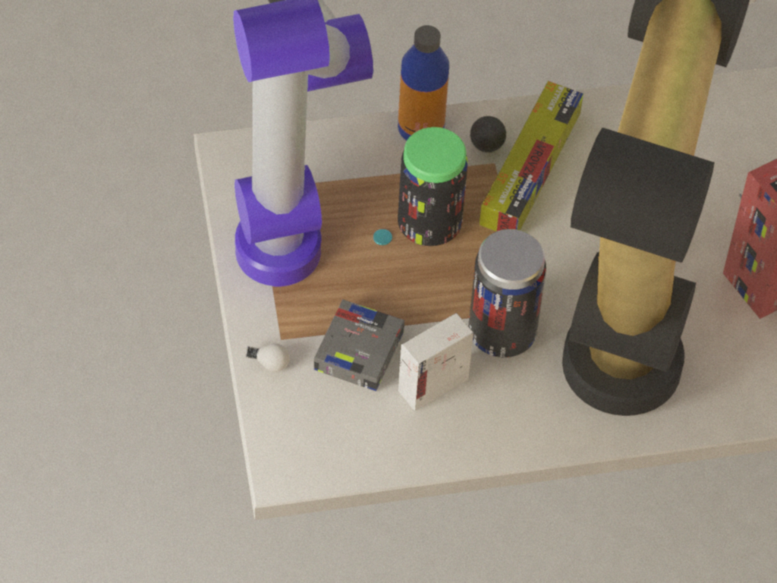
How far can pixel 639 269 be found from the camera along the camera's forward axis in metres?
2.424

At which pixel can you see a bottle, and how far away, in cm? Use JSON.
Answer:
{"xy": [423, 83], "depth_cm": 282.2}

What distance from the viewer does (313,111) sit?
12.403ft

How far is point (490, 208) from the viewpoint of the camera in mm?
2819

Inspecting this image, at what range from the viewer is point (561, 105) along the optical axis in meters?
2.906

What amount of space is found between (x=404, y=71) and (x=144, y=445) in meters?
0.845

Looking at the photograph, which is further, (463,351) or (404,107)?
(404,107)

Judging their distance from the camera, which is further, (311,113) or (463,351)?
(311,113)

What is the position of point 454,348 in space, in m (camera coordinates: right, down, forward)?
(0.071, 0.061, 2.658)

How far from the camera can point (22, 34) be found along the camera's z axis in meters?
3.848

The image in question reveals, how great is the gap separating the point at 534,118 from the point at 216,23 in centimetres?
109.3

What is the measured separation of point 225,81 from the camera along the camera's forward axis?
380.8 cm

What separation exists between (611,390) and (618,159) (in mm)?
450

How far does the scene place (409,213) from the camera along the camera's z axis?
9.162 feet

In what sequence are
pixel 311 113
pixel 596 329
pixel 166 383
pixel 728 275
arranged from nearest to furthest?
pixel 596 329
pixel 728 275
pixel 166 383
pixel 311 113

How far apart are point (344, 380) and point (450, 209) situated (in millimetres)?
227

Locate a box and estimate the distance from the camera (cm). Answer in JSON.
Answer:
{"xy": [435, 361], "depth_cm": 265.2}

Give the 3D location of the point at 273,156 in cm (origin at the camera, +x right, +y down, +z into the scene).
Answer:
(-12.1, -14.1, 261.6)

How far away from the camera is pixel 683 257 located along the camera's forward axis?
2340 millimetres
